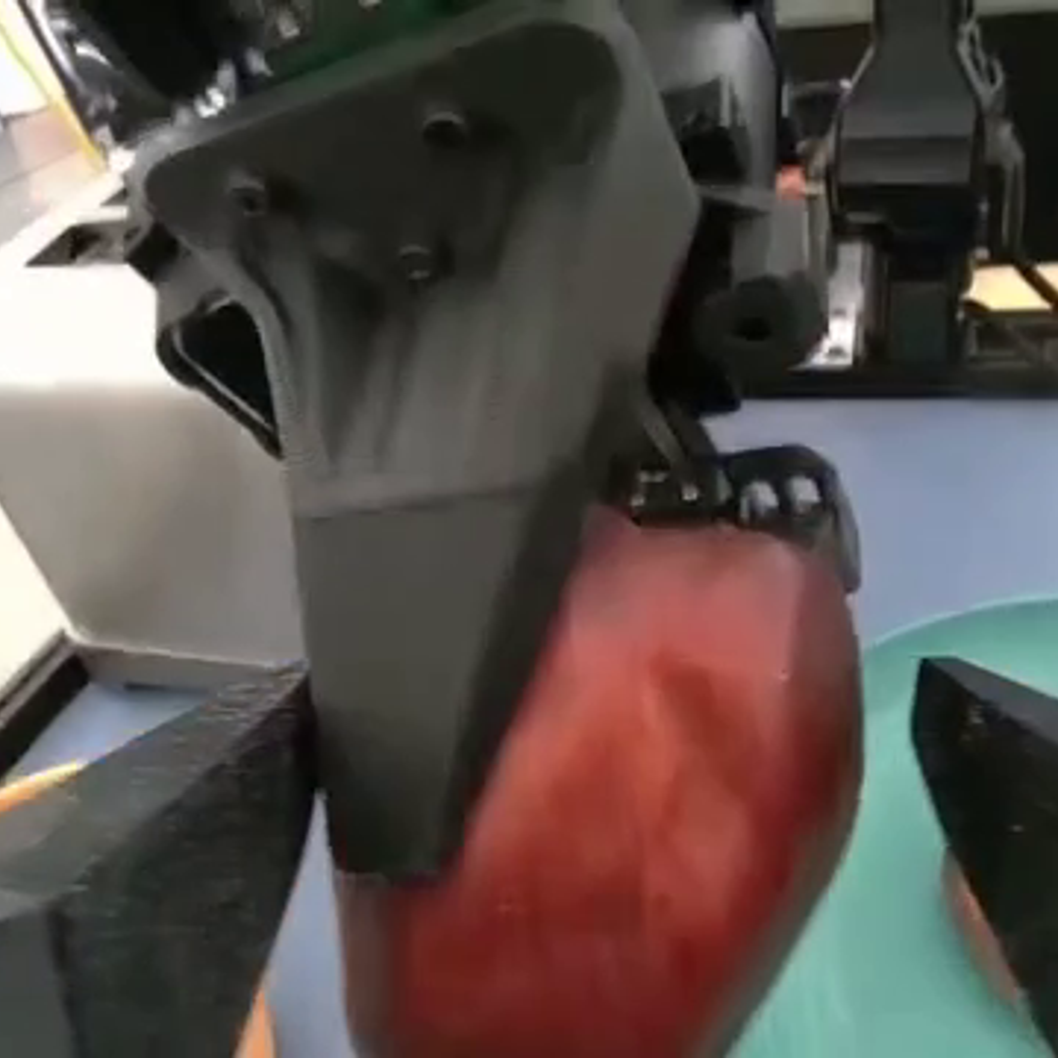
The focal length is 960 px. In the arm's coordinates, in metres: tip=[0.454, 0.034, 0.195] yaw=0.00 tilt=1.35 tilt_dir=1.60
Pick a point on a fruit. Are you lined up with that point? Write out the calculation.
Fruit: pixel (618, 780)
Where the gripper would land if it went straight down: (642, 704)
Gap right in the image ≈ -0.003 m
Gap up in the image ≈ -0.018 m
Image right, in the arm's axes = (cos(yaw), sin(yaw)) = (cos(0.00), sin(0.00)) = (1.000, 0.000)
Image up, in the arm's axes = (-sin(yaw), cos(yaw)) = (0.000, 1.000)
Move = gap right × image right + gap up × image up = -0.003 × (1.000, 0.000) + (-0.018) × (0.000, 1.000) = (-0.003, -0.018) m
Target = tip + move = (0.454, 0.034) + (-0.003, -0.018) = (0.451, 0.016) m
Length of the move = √((-0.003)² + (-0.018)²) = 0.018 m
Lined up (within 0.02 m)? 0.018 < 0.02, so yes
